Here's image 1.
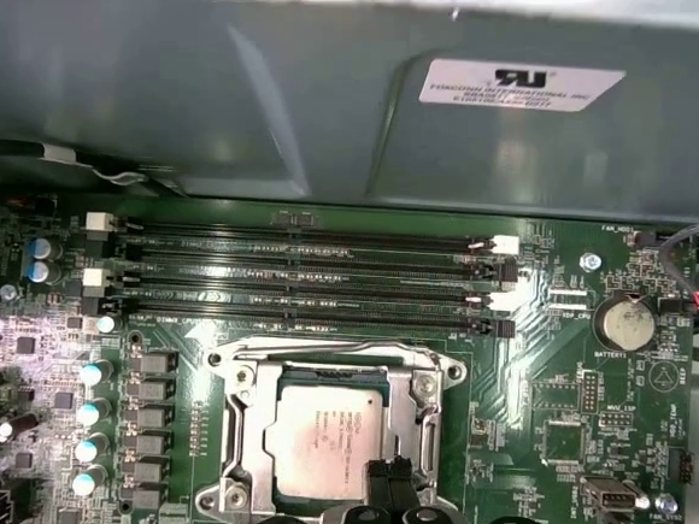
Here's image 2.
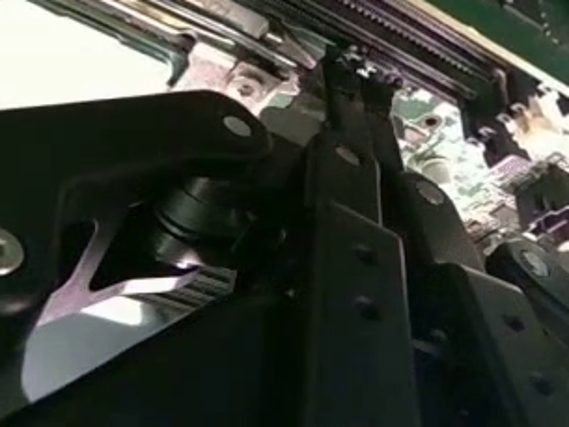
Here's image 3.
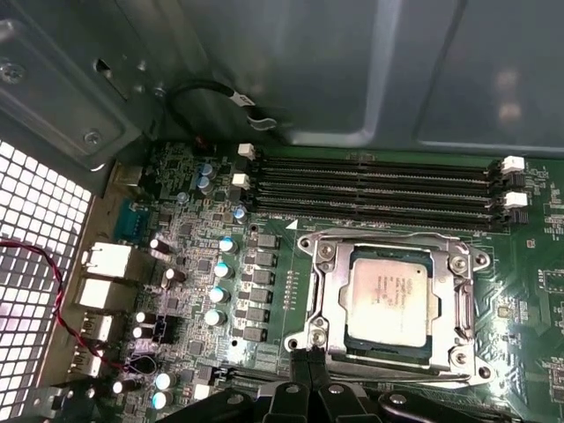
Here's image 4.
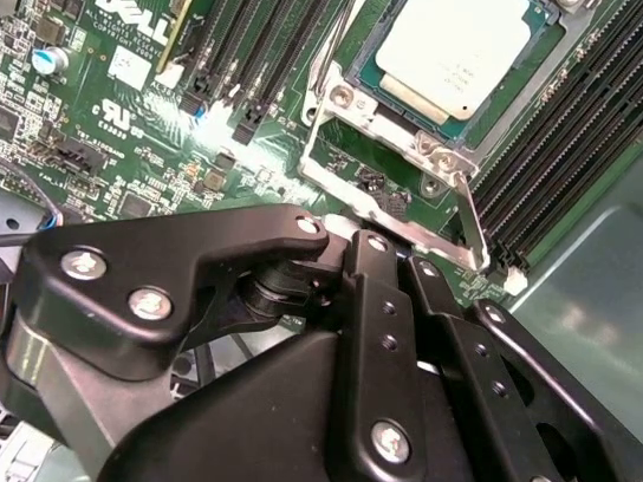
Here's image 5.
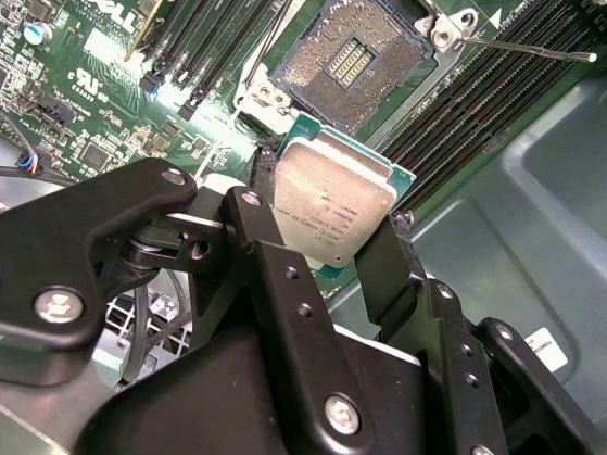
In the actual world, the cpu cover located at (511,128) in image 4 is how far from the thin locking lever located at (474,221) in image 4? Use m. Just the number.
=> 0.038
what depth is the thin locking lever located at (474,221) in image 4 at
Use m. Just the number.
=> 0.183
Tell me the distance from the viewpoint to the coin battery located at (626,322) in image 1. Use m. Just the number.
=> 0.183
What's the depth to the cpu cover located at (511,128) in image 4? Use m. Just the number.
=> 0.177
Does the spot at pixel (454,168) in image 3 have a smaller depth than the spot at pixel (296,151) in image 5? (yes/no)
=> no
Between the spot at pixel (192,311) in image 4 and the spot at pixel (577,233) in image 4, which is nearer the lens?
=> spot at pixel (192,311) in image 4
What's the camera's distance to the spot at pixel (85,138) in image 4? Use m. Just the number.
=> 0.187
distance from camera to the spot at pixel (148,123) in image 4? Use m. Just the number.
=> 0.183
